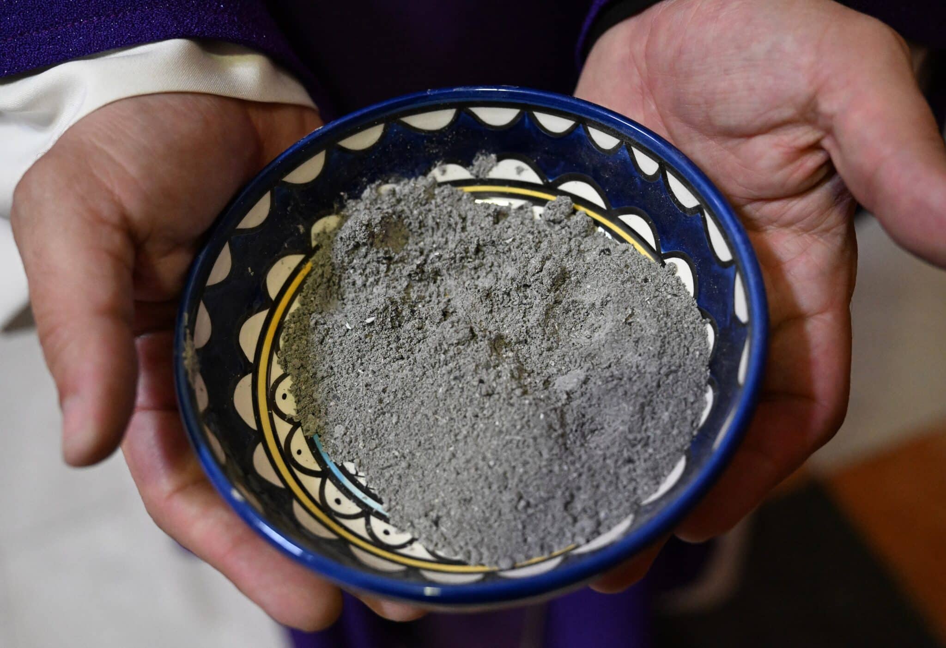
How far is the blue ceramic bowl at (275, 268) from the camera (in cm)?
35.1
